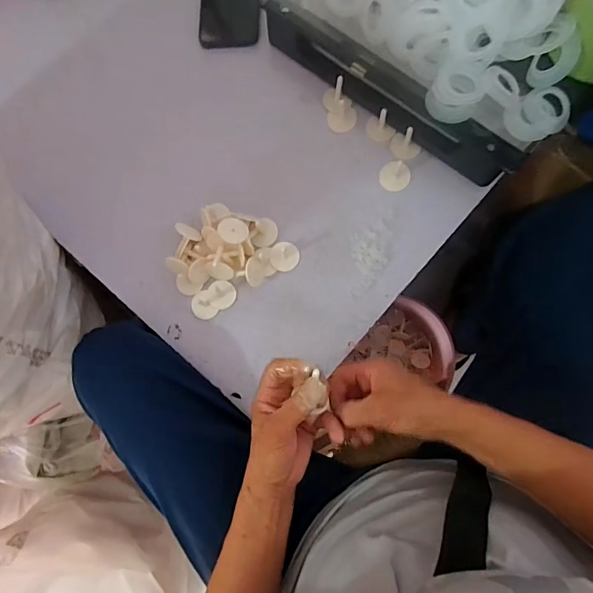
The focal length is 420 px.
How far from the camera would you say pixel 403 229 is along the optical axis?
0.50 meters

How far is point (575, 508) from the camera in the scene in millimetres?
318

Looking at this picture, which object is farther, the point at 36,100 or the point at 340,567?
the point at 36,100

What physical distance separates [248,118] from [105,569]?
64.2cm

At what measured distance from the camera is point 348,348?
1.588 ft

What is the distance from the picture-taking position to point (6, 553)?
0.57 meters

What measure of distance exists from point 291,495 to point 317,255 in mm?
264

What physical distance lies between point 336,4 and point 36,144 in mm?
401

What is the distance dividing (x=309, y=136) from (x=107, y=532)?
642 mm

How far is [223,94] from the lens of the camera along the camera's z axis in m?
0.55

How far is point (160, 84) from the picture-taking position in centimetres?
55.0

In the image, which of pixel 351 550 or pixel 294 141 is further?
pixel 294 141

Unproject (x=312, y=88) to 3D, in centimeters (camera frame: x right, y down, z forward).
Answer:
(1.8, -25.4, 53.0)

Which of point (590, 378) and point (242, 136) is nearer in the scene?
point (590, 378)

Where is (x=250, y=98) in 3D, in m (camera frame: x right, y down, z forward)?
(-0.061, -0.252, 0.546)

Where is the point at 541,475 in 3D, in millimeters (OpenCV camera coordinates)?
(191, 141, 332)

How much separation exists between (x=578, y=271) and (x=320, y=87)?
14.04 inches

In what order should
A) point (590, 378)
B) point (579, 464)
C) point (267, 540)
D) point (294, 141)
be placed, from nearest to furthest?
point (579, 464) → point (267, 540) → point (590, 378) → point (294, 141)

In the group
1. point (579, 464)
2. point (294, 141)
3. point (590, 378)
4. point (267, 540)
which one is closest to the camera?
point (579, 464)

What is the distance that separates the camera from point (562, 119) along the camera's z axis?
1.484ft

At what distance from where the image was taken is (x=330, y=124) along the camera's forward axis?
0.52 metres

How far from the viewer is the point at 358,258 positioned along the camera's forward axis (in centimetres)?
49.5

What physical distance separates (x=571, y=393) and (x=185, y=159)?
52.3 cm
